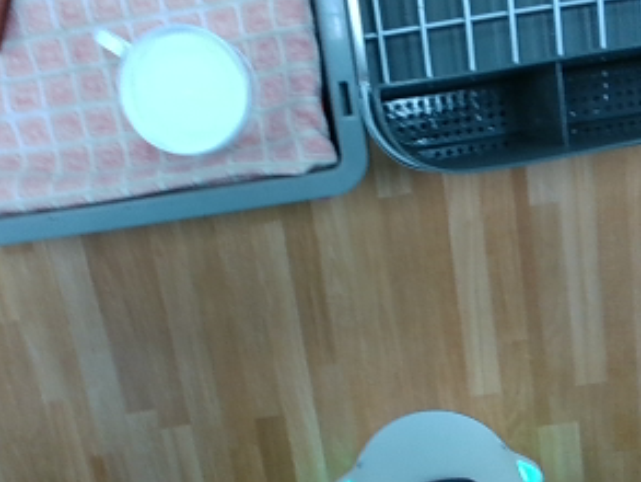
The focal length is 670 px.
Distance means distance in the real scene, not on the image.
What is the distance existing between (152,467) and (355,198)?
0.982ft

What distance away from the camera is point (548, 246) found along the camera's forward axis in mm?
550

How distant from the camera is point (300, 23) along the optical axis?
0.405 m

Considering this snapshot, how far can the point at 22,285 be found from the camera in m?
0.551

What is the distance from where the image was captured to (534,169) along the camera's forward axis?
53.3 centimetres

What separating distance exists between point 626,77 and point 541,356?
0.238m

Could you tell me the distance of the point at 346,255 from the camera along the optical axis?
54.8cm

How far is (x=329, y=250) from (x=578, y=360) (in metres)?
0.236

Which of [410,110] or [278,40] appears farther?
[410,110]

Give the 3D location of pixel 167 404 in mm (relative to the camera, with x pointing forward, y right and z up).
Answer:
(580, -132, -140)

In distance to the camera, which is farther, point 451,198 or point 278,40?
point 451,198

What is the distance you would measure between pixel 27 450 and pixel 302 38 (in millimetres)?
433

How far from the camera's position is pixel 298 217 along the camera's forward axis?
21.23 inches

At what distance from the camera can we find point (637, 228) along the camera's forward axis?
548mm

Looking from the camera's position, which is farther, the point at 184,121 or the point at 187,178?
the point at 187,178

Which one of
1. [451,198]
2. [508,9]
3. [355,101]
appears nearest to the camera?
[355,101]

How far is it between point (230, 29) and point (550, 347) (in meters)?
0.371

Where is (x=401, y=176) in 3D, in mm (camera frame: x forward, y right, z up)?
(532, 65, 51)

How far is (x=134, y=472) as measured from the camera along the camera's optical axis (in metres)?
0.596

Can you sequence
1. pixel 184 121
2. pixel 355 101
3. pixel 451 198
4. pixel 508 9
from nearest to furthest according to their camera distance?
pixel 184 121
pixel 355 101
pixel 508 9
pixel 451 198

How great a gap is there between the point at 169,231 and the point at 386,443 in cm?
25.4

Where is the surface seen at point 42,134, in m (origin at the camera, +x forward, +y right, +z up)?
(0.429, -0.177, 0.068)

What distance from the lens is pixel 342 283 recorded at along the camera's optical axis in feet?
1.818
